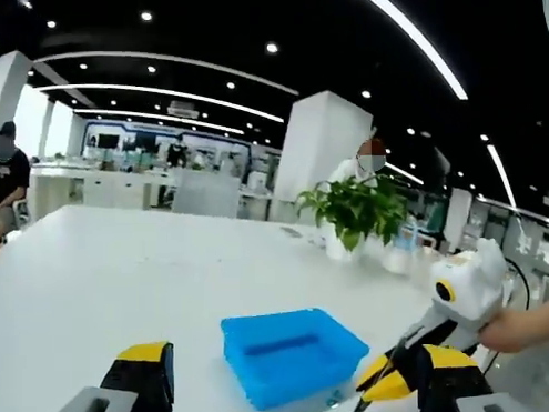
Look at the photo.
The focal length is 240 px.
Which is the more faraway one, the potted plant seen at (357, 212) or the surface at (455, 102)? Return JSON.
Answer:
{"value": "surface at (455, 102)"}
Between the surface at (309, 113) and the surface at (451, 305), which is at greater depth? Return JSON.
Answer:
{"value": "surface at (309, 113)"}
What's the camera depth reading for the surface at (337, 239)? Use m. Return JSON.
Answer:
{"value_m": 0.83}
What's the length of the vector from the potted plant seen at (357, 212) to the surface at (431, 138)? Use m. Return JSON.
Answer:
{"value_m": 4.09}
Where along the depth axis is the surface at (431, 138), counting from the camera? Use m. Return JSON.
Answer:
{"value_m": 3.51}
Would you say the surface at (253, 215) sits under 6 metres away from the camera? Return JSON.
Answer:
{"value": true}
Say the depth of the surface at (343, 130). Use m. Return JSON.
Answer:
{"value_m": 3.32}
